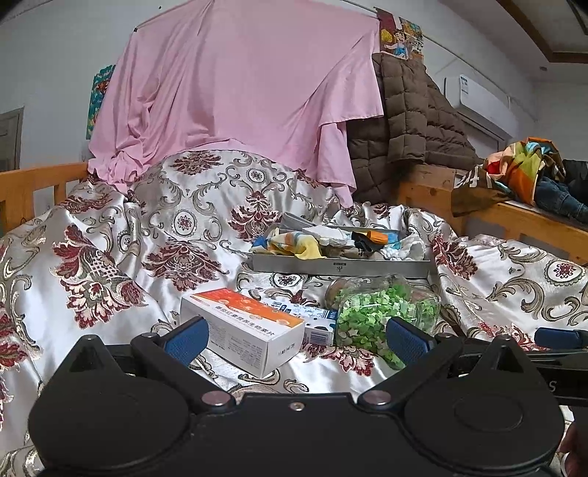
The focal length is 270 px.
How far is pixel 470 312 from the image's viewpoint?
34.6 cm

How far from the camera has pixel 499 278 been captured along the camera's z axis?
403 mm

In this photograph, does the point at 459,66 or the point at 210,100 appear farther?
the point at 459,66

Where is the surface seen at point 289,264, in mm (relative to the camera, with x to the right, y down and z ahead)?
(-14, 22, 515)

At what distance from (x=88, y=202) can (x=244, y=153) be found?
0.542 metres

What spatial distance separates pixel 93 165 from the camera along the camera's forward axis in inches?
27.25

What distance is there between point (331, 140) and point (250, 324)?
83.6 cm

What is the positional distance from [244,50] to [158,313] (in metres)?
1.245

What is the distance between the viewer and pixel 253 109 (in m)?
1.083

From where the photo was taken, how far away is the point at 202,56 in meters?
0.940

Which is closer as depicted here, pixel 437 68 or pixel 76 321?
pixel 76 321

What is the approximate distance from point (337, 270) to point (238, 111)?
35.59 inches

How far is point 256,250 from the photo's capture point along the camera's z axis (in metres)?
0.522

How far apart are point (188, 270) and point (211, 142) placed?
0.735 metres

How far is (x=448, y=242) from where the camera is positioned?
22.43 inches

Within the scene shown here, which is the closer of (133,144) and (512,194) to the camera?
(512,194)

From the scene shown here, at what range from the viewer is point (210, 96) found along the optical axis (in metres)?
0.991

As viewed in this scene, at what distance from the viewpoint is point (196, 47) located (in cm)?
92.4

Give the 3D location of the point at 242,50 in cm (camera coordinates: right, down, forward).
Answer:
(-25.1, -93.1, 99.1)

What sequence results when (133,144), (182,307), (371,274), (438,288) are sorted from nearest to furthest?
1. (182,307)
2. (438,288)
3. (371,274)
4. (133,144)

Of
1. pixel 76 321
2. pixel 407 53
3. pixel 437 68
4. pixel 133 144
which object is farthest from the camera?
pixel 437 68

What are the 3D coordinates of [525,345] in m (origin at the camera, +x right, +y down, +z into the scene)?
(0.319, 0.129, 0.269)

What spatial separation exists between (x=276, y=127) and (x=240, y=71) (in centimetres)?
32.4
